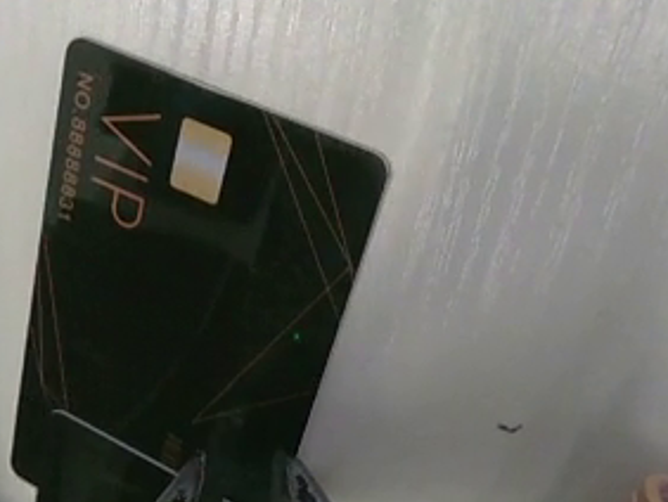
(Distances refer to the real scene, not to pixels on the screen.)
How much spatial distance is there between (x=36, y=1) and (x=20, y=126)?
2.0 centimetres

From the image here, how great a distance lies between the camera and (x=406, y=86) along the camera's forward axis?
0.12 meters

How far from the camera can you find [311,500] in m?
0.12

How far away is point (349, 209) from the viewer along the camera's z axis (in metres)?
0.13

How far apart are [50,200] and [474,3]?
0.07m

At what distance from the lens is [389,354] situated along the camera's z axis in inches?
5.30

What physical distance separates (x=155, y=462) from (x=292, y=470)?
0.04 m

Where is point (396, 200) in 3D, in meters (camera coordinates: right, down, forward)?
(0.008, -0.007, 0.128)

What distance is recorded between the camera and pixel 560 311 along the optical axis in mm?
123

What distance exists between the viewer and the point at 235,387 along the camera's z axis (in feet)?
0.48

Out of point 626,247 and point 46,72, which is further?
point 46,72

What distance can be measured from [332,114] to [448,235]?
23 millimetres

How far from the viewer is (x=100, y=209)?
14.7 centimetres

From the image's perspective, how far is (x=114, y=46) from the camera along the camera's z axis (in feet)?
0.45

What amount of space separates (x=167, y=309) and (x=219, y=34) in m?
0.04

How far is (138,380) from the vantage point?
6.05 inches

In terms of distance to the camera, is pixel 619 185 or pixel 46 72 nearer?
pixel 619 185

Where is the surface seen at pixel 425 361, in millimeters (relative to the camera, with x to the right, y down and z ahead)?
(13, 16, 133)

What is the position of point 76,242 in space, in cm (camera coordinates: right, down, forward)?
(-4.2, -0.1, 15.1)

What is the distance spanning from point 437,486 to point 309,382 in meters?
0.03

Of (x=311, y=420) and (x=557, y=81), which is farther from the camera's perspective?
(x=311, y=420)
